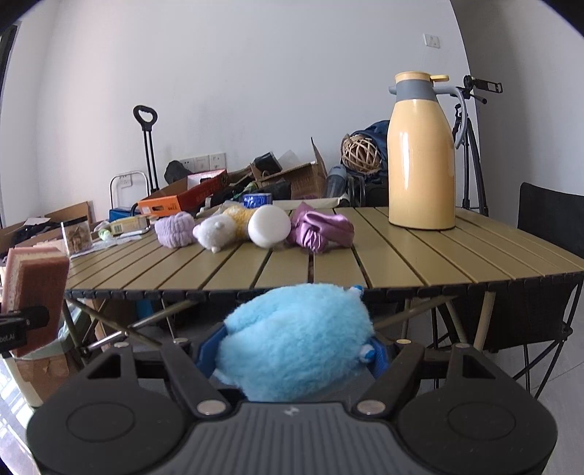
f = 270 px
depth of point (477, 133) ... 116.7 cm.
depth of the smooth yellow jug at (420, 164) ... 42.4 cm.
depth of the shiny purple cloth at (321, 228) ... 36.6 cm.
